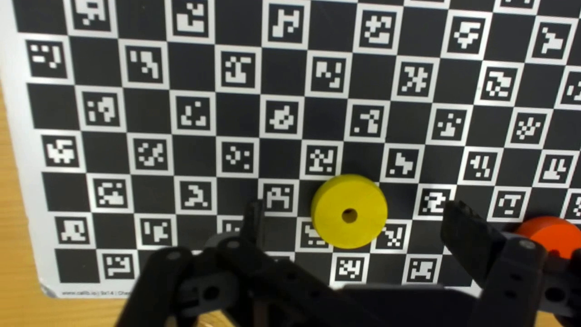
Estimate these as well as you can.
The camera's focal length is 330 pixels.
Across, is the yellow holed disc bigger than 7 cm? Write 1 for yes and 0 for no.
0
